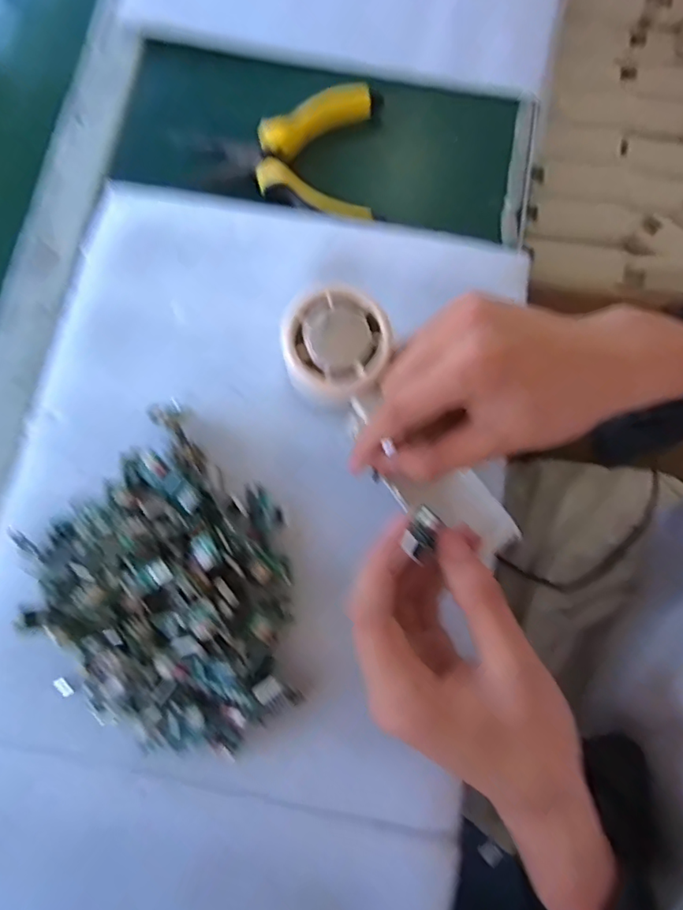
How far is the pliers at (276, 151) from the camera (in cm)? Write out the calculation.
Edge pixels: (197, 144), (373, 218)
True size parallel to the image plane: about 13.2 cm
Size in pixels = sqrt((373 - 197)^2 + (218 - 144)^2) = 191 px
Focal length: about 530 px
Depth = focal length * true size / size in pixels = 530 * 13.2 / 191 = 36.6 cm
